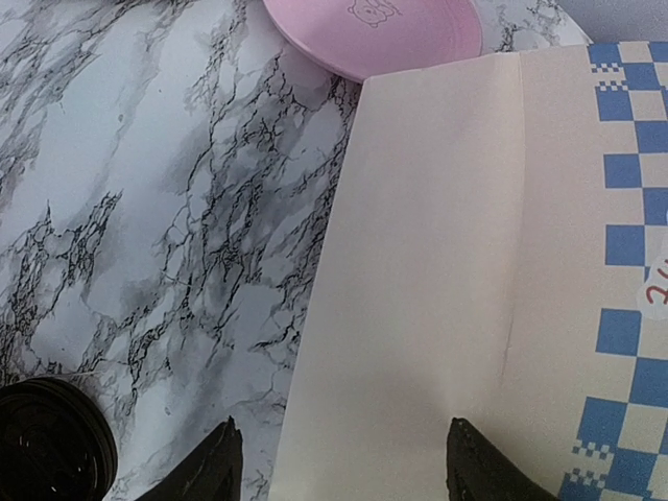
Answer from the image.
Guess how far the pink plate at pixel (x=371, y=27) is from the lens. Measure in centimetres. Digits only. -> 25.3
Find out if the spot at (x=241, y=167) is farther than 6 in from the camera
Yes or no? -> Yes.
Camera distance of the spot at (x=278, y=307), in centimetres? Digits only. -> 22.0
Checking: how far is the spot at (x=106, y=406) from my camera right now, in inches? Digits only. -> 7.2
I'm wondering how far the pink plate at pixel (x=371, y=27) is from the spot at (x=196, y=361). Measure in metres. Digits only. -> 0.288
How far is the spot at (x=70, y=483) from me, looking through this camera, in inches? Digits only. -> 5.4
